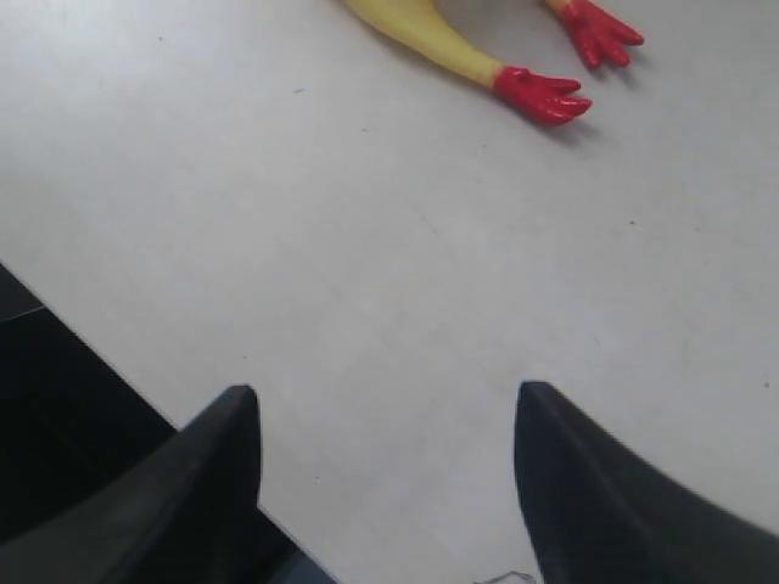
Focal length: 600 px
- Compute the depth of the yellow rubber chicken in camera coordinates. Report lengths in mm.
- 301 mm
